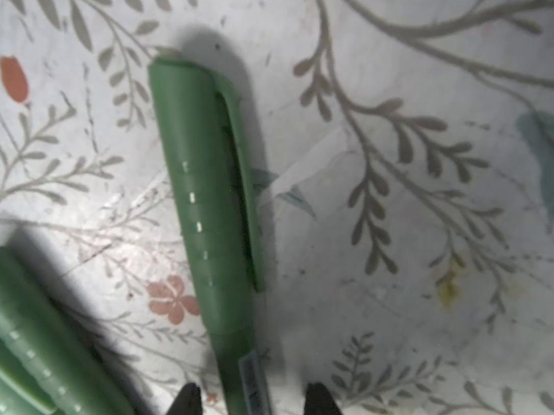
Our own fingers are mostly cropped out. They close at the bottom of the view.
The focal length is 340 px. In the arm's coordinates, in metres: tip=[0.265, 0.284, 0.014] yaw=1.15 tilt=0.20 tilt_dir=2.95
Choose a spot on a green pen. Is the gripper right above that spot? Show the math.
Green pen: pixel (197, 103)
Going straight down, the gripper lands at: (260, 405)
Gap right in the picture ~ -0.013 m
Gap up in the picture ~ 0.074 m
Picture right, in the arm's axes = (cos(yaw), sin(yaw)) = (cos(1.15), sin(1.15)) = (0.408, 0.913)
Picture up, in the arm's axes = (-sin(yaw), cos(yaw)) = (-0.913, 0.408)
Move = gap right * picture right + gap up * picture up = -0.013 * (0.408, 0.913) + 0.074 * (-0.913, 0.408) = (-0.073, 0.018) m
Goal = tip + move = (0.265, 0.284) + (-0.073, 0.018) = (0.192, 0.302) m
Distance to move = sqrt((-0.073)**2 + 0.018**2) = 0.075 m
Lined up (within 0.02 m)? 0.075 >= 0.02, so no
